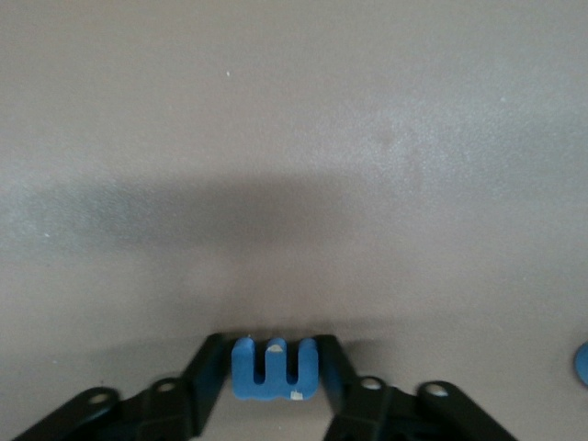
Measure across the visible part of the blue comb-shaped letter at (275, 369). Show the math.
Real span ~ 2.4 cm
Opposite edges: (275, 339), (275, 398)
Span in the image = 398 - 339 = 59 px
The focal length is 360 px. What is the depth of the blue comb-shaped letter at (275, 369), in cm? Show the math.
Depth = focal length * real span / span in the image = 360 * 2.4 / 59 = 14.6 cm
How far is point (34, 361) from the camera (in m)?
0.160
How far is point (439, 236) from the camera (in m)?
0.148
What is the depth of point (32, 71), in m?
0.146
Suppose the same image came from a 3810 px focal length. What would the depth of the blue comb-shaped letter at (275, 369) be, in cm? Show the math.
Depth = focal length * real span / span in the image = 3810 * 2.4 / 59 = 155.0 cm
